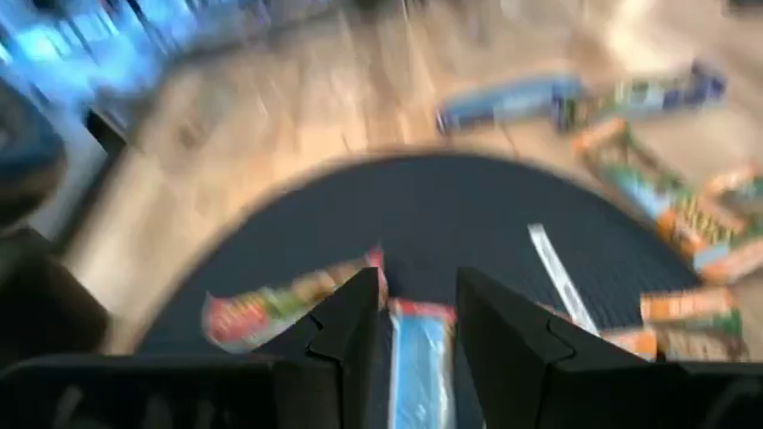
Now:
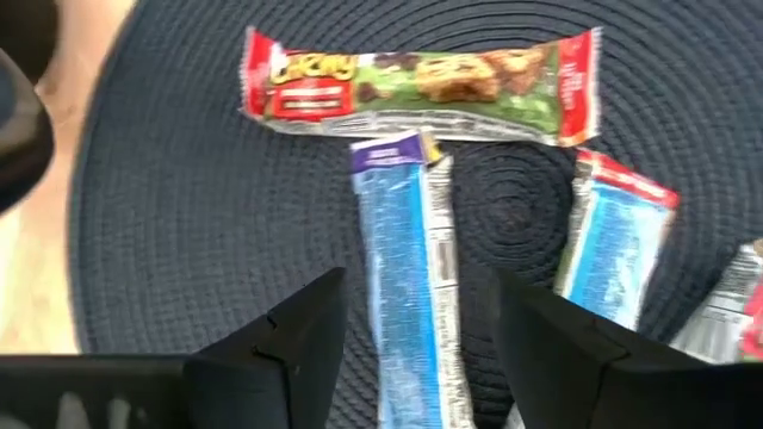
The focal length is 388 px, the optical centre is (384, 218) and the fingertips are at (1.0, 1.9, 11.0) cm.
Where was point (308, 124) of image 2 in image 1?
[245, 337]
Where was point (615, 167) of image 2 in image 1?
[409, 304]
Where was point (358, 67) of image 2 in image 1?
[264, 295]
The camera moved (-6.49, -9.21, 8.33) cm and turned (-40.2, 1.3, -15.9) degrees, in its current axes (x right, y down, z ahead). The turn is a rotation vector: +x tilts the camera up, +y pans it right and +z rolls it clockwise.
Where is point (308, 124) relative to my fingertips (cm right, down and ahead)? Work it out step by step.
Same point in image 1: (245, 337)
Lens distortion: small
Without the rotation = (245, 337) rotated by (40.2, -1.3, 15.9) degrees = (235, 5)
Disparity in y = 5 - 124 = -119 px
Pixels from centre = 5 - 218 = -213 px
Depth = (focal length * move down - pixels from centre * move ahead) / disparity = (388 * (-9.21) - (-213) * 8.33) / (-119) = (-3573.48 - (-1774.29)) / (-119) = -1799.19 / (-119) = 15.1 cm
Right of the camera = (x - centre x) * depth / focal length = (308 - 384) * 15.1 / 388 = -3.0 cm
Down from the camera = (y - centre y) * depth / focal length = (124 - 218) * 15.1 / 388 = -3.7 cm
Offset = (right, down, depth) - fingertips = (-3.0, -3.7, 15.1) - (1.0, 1.9, 11.0) = (-4.0, -5.6, 4.1) cm
Between the fingers? no
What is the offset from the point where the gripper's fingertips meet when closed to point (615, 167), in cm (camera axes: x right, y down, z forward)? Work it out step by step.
Same point in image 1: (409, 304)
Lens distortion: small
Without the rotation = (409, 304) rotated by (40.2, -1.3, 15.9) degrees = (417, 21)
Disparity in x = 417 - 615 = -198 px
Pixels from centre = 417 - 384 = 33 px
Depth = (focal length * move right - pixels from centre * move ahead) / disparity = (388 * (-6.49) - 33 * 8.33) / (-198) = (-2518.12 - 274.89) / (-198) = -2793.01 / (-198) = 14.1 cm
Right of the camera = (x - centre x) * depth / focal length = (615 - 384) * 14.1 / 388 = 8.4 cm
Down from the camera = (y - centre y) * depth / focal length = (167 - 218) * 14.1 / 388 = -1.9 cm
Offset = (right, down, depth) - fingertips = (8.4, -1.9, 14.1) - (1.0, 1.9, 11.0) = (7.4, -3.8, 3.1) cm
Between the fingers? no
